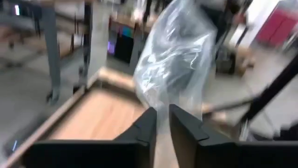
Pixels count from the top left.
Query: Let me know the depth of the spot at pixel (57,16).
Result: 1.60 meters
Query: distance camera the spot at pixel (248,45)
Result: 3.97 meters
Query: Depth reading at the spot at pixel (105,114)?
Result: 0.64 meters
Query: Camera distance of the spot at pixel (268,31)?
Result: 3.93 meters
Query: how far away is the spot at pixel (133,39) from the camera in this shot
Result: 2.23 meters
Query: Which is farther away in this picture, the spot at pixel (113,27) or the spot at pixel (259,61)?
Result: the spot at pixel (259,61)
